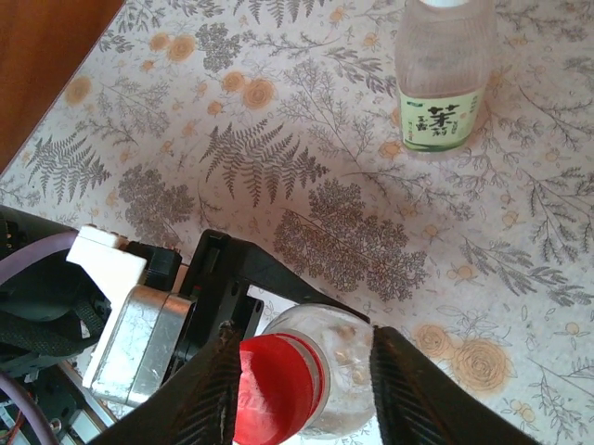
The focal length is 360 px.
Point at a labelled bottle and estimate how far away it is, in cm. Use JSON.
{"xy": [443, 74], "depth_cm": 22.8}
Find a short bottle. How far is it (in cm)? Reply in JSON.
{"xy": [345, 357], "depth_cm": 15.1}
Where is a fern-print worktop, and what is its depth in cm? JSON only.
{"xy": [306, 140], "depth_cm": 39.7}
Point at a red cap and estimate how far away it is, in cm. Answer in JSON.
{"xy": [278, 386], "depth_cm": 10.2}
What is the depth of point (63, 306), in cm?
20.2
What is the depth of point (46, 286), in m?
0.187
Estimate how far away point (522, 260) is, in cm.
30.9
